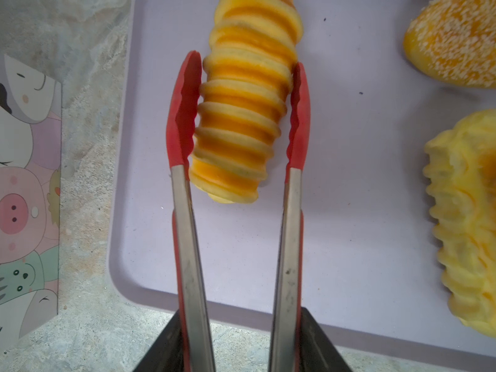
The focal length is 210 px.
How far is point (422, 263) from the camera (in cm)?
17.0
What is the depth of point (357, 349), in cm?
16.8
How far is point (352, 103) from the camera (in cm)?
16.9
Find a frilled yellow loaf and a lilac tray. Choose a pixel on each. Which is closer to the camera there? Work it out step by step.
Frilled yellow loaf: at (486, 171), depth ≈ 12.5 cm
Lilac tray: at (374, 293), depth ≈ 17.5 cm
Compare the depths: 12.5 < 17.5
Answer: frilled yellow loaf
